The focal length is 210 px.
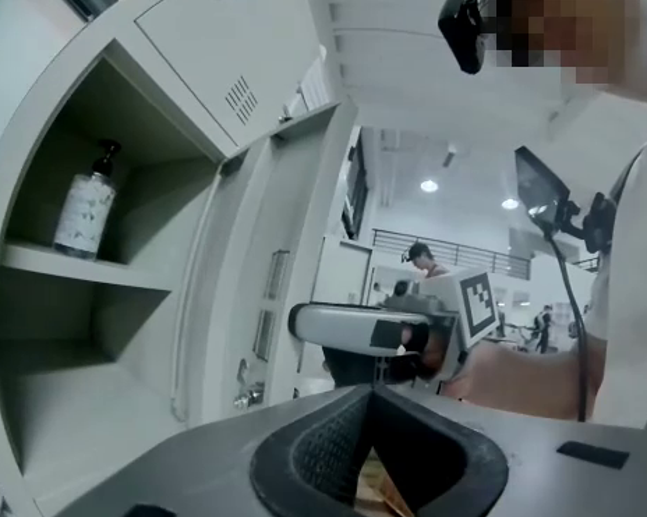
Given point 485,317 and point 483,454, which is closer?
point 483,454

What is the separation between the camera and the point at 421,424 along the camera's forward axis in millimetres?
57

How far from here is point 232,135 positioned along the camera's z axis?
365 millimetres

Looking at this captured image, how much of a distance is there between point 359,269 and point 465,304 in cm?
54.9

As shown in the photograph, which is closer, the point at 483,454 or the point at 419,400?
the point at 483,454

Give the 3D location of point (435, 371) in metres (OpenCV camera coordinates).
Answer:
(0.086, 0.089, 0.135)

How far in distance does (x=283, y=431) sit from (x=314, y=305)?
0.292ft

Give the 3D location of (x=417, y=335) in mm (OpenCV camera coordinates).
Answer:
(74, 61, 148)

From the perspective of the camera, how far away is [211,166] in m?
0.38

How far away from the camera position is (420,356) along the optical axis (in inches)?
5.92

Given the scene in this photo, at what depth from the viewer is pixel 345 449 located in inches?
2.68

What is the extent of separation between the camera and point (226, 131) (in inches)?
13.74

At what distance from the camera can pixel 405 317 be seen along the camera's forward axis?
145mm

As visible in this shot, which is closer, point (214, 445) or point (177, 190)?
point (214, 445)

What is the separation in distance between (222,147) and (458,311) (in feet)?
1.44

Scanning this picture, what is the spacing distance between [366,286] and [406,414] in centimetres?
64.0

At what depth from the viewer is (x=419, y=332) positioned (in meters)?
0.15
